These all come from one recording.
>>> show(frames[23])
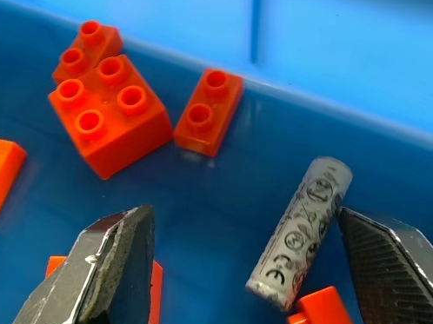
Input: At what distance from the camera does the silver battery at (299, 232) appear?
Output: 101 mm
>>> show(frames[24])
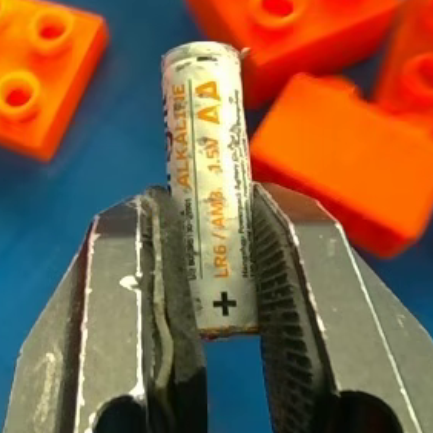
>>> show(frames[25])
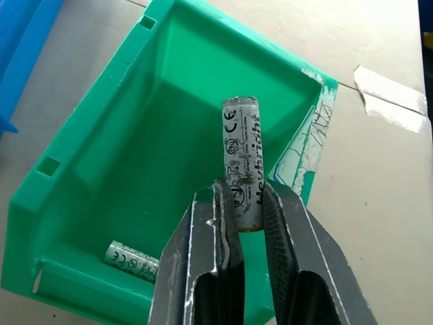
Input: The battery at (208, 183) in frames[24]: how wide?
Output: 12 mm
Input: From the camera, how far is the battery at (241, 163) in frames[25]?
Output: 97 mm
